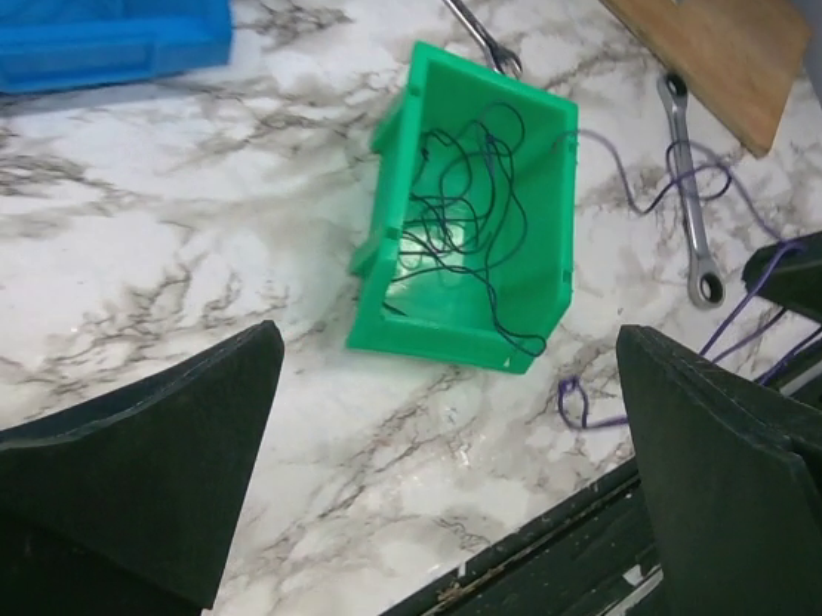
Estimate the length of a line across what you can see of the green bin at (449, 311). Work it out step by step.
Real size ≈ 18.4 cm
Edges: (448, 362), (492, 71)
Size in the image = √((492 - 448)² + (362 - 71)²) = 294 px
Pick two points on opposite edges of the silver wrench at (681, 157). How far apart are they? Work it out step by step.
Real size ≈ 22.5 cm
Edges: (666, 75), (709, 306)
Size in the image = √((709 - 666)² + (306 - 75)²) = 235 px
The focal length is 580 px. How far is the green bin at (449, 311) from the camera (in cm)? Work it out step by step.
Depth = focal length × real size / size in the image = 580 × 18.4 / 294 = 36.3 cm
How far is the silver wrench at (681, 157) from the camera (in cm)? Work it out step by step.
Depth = focal length × real size / size in the image = 580 × 22.5 / 235 = 55.5 cm
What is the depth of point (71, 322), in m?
0.30
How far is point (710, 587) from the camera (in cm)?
9.4
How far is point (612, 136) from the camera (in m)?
0.51
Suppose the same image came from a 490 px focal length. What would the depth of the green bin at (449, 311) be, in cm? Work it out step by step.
Depth = focal length × real size / size in the image = 490 × 18.4 / 294 = 30.7 cm
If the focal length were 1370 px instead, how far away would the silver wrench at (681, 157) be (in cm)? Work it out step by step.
Depth = focal length × real size / size in the image = 1370 × 22.5 / 235 = 131.2 cm
